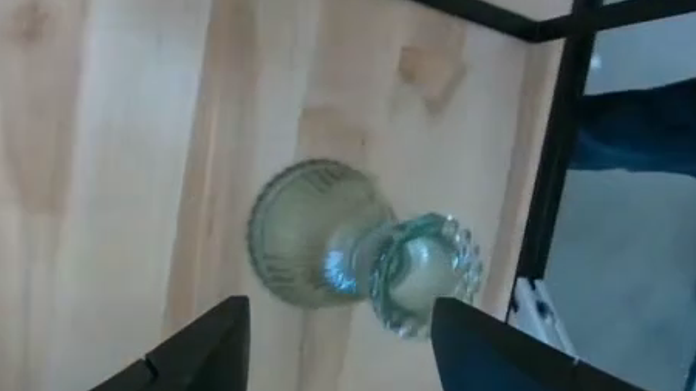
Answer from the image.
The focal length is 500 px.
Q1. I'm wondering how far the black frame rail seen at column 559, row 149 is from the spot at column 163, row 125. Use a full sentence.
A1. The distance of the spot at column 163, row 125 from the black frame rail seen at column 559, row 149 is about 21.0 cm.

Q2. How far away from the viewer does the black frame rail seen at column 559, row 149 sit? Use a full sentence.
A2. Seen from the camera, the black frame rail seen at column 559, row 149 lies at a depth of 28.9 cm.

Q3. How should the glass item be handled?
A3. Gently, since it could break.

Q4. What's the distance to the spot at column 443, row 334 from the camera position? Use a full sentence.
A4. From the viewpoint of this photo, the spot at column 443, row 334 is 10.2 cm away.

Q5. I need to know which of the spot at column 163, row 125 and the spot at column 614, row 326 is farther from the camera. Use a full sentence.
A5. Between the spot at column 163, row 125 and the spot at column 614, row 326, the object deeper in the scene is the spot at column 614, row 326.

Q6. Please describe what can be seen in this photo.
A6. A clear, greenish glass object with a round base and a scalloped rim sits on a pale surface with wood grain. Two dark gripper fingers reach in from the bottom edge. Black rails run along the right side, with a grey area and something dark blue beyond them.

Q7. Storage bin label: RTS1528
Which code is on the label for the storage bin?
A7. RTS1528

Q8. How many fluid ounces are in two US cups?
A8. Two US cups hold 16 US fluid ounces.

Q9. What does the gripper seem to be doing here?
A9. Reaching for or releasing the glass object.

